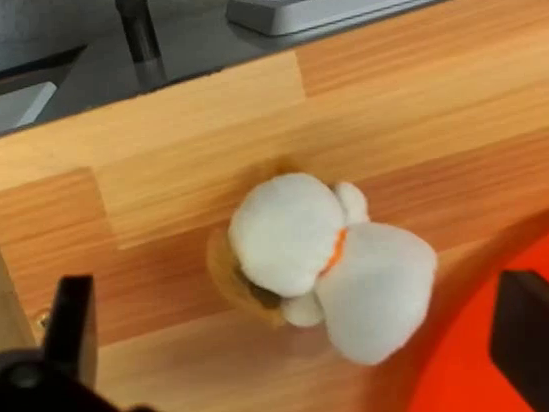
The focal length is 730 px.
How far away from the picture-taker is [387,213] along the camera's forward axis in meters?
0.235

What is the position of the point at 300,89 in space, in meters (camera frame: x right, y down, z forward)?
(0.007, -0.034, 0.219)

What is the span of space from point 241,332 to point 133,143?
0.235 ft

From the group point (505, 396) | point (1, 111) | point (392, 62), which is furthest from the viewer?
point (1, 111)

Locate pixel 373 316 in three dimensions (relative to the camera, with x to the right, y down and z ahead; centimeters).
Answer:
(2.5, 2.9, 19.6)

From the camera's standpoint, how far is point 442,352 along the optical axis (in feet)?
0.819

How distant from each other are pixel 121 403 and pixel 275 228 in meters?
0.095

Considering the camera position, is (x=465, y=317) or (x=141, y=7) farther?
(x=141, y=7)

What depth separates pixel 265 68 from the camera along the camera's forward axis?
0.710 ft

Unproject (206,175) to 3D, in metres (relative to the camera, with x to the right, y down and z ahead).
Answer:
(-0.021, -0.009, 0.223)

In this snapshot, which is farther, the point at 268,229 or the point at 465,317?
the point at 465,317

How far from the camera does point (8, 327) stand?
325mm

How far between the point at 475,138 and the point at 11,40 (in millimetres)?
608

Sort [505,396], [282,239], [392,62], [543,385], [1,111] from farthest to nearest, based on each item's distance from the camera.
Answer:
[1,111] → [505,396] → [392,62] → [282,239] → [543,385]

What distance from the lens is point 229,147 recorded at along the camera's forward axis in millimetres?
221

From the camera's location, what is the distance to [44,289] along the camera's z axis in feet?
0.744

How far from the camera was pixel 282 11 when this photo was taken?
1.030ft

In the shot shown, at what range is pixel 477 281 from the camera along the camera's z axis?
0.813 feet

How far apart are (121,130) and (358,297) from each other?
84mm

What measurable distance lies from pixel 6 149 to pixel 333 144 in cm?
9.9

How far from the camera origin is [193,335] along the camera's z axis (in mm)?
238

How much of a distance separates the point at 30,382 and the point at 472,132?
0.537ft

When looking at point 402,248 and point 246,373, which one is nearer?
point 402,248
